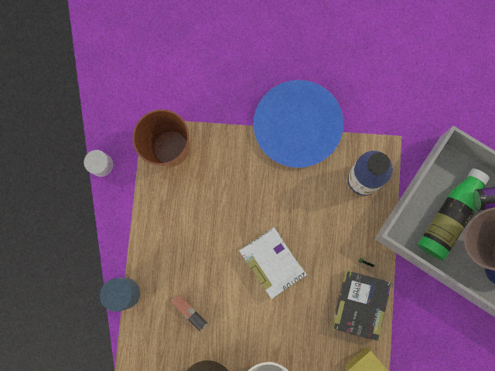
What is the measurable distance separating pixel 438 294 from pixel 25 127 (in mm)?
1417

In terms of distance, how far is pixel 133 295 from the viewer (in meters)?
0.914

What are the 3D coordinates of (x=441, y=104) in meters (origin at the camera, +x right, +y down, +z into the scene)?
(0.318, -0.133, 0.972)

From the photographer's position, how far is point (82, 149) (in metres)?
1.848

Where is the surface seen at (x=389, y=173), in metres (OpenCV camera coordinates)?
(0.203, -0.017, 0.845)

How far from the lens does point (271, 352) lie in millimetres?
934

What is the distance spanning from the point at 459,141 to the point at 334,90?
0.216m

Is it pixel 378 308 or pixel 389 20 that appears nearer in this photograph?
pixel 378 308

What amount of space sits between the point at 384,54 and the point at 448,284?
389 millimetres

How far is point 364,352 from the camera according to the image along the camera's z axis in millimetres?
904

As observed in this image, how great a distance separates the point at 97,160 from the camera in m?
0.960

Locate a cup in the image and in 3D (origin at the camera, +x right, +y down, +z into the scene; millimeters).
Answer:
[162,138], at (-143, -78, 988)

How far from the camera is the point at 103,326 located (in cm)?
176.9

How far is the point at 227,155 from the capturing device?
3.221ft

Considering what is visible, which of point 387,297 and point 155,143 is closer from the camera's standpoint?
point 387,297

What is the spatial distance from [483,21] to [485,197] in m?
0.318

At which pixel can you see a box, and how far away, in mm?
(272, 263), 924 mm

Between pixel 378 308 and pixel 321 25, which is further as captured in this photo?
pixel 321 25

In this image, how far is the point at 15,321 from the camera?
178.7 cm
